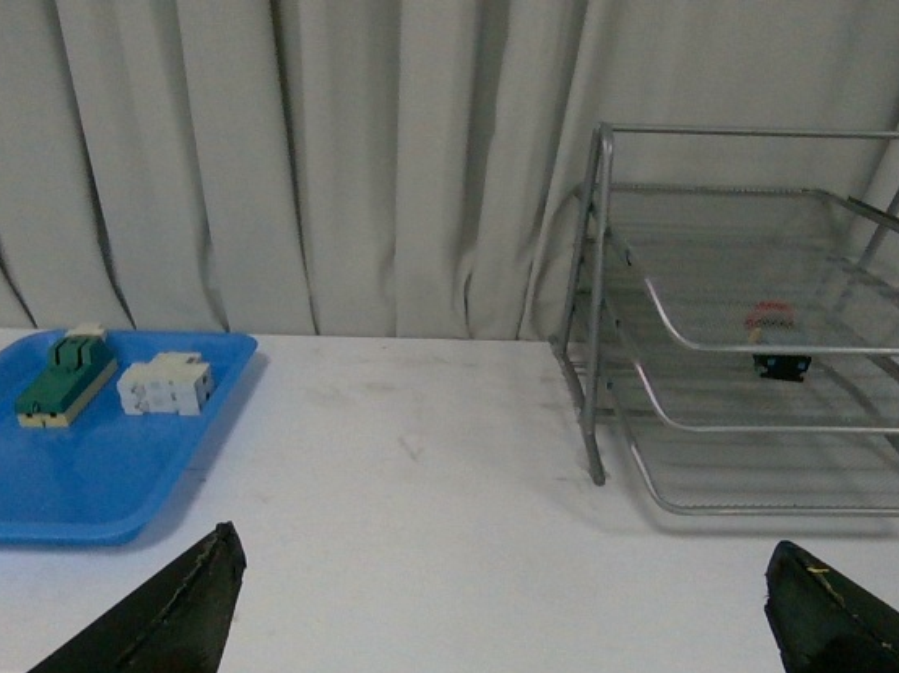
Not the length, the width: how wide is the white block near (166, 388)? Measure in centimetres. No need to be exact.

Approx. 8 centimetres.

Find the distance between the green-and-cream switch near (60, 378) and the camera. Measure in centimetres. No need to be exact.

Approx. 61 centimetres.

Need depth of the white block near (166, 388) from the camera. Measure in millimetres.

Approx. 593 millimetres.

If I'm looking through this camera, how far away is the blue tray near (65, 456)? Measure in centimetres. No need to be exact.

Approx. 56 centimetres.

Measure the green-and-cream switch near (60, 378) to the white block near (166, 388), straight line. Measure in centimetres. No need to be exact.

Approx. 11 centimetres.

